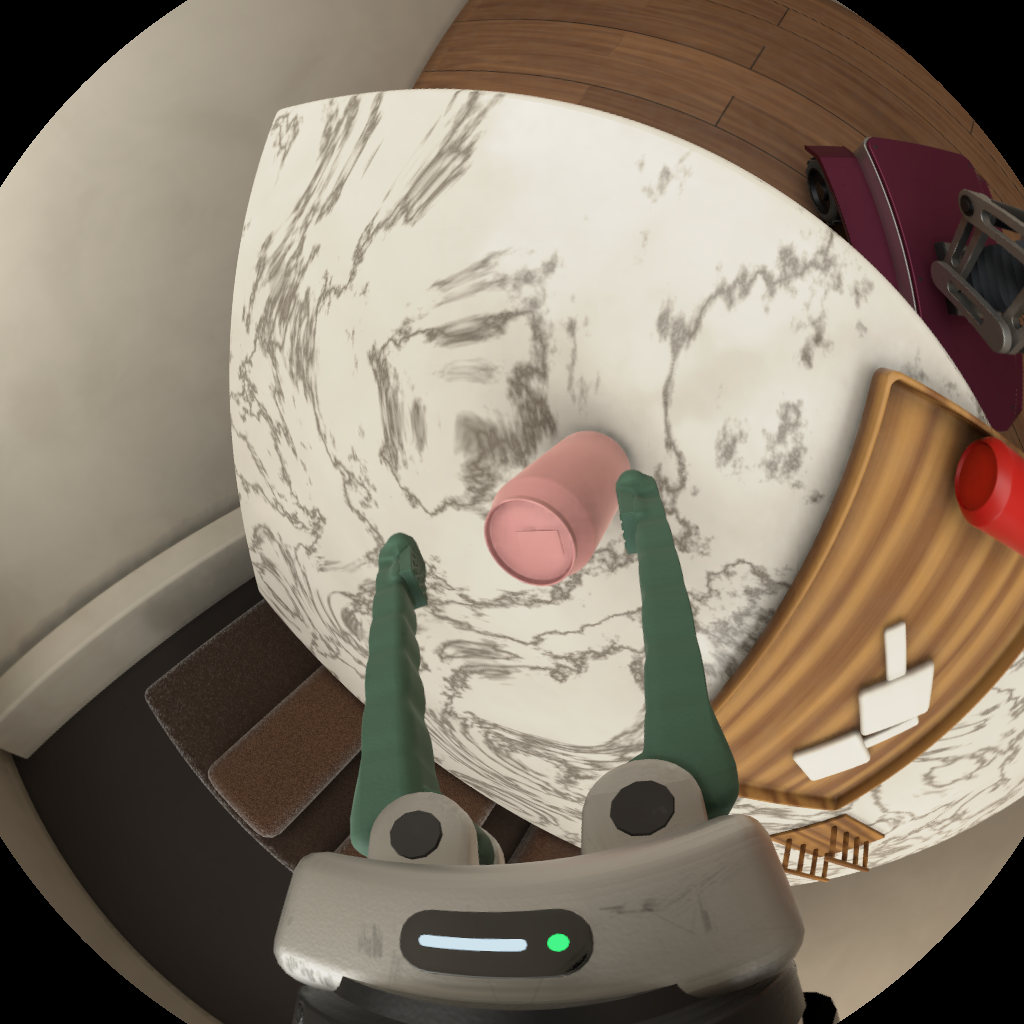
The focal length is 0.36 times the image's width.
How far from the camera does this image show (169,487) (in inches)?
40.62

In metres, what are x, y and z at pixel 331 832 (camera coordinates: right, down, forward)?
(-0.542, 0.963, 0.700)

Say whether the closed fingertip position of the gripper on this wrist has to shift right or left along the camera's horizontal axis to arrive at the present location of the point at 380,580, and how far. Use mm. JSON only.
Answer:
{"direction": "left", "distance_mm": 55}

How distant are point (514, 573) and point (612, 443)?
0.113 metres

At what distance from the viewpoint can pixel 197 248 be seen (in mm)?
597

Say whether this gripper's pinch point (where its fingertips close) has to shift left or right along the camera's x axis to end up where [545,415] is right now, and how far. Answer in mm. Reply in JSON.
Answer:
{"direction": "right", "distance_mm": 24}

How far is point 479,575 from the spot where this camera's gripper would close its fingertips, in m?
0.235

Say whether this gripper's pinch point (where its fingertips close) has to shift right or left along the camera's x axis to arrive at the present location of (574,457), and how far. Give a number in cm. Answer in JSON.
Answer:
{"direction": "right", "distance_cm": 3.3}

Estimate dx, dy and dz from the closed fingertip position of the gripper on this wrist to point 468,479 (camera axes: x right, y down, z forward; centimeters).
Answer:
(-4.3, -3.7, 16.9)

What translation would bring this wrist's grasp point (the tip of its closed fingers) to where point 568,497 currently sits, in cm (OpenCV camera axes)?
(2.5, -1.3, 0.1)

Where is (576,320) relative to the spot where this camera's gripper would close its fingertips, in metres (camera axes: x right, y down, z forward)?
(0.043, -0.141, 0.057)

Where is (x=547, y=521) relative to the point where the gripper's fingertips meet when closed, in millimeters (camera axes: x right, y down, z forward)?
(15, -1, 1)

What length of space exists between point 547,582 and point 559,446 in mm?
88

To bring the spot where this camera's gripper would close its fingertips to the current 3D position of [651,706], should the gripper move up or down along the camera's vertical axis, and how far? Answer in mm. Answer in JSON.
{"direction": "down", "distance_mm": 30}

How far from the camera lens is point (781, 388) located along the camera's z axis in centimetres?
18.2

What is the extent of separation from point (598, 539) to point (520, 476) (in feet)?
0.172

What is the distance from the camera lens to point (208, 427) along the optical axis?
108.3cm

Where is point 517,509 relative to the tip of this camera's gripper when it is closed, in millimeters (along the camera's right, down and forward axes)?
(0, -7, 6)

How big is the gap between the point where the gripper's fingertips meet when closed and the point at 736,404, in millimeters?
168

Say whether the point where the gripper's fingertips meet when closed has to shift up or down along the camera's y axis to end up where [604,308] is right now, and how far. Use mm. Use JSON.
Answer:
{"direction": "up", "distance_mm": 145}
